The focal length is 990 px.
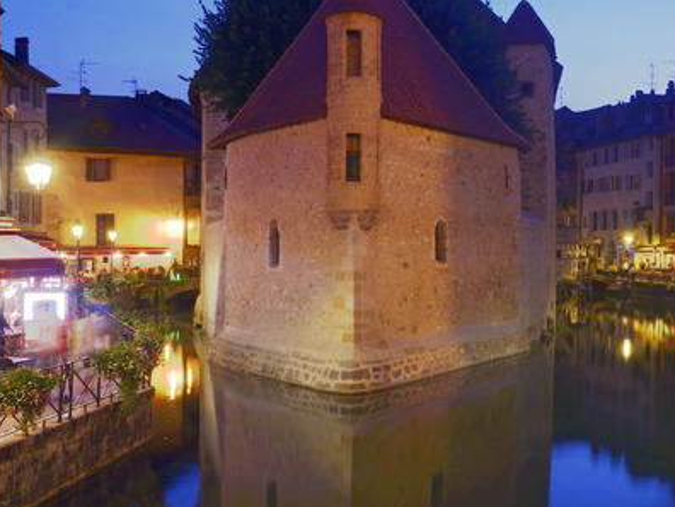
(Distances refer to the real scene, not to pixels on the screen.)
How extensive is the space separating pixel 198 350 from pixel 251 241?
6.63 m

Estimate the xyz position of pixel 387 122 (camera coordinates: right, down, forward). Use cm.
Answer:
(127, -327, 2456)

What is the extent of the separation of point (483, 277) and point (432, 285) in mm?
3072

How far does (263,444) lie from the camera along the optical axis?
763 inches

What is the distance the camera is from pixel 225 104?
35534mm

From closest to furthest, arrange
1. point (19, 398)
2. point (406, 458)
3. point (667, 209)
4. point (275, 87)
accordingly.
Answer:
point (19, 398), point (406, 458), point (275, 87), point (667, 209)

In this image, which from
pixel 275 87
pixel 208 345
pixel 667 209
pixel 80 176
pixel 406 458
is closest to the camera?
pixel 406 458

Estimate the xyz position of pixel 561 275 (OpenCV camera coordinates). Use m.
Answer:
(17.18, 1.73, 74.84)

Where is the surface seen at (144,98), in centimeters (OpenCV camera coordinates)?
(-1108, -922, 6017)

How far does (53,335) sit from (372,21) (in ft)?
33.4

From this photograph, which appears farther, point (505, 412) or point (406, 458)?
point (505, 412)

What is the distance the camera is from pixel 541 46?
39411mm

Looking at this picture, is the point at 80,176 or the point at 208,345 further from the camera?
the point at 80,176

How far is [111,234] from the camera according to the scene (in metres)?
53.3

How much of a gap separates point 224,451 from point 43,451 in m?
4.70

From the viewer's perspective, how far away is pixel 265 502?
15764 millimetres

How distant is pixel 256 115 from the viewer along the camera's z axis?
2812 centimetres

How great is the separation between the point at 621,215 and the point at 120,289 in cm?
4171

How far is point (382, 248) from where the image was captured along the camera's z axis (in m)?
24.8

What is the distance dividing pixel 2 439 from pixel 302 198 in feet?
42.2

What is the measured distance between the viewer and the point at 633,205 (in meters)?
70.5

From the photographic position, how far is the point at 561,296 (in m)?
60.7

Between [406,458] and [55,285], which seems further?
[55,285]
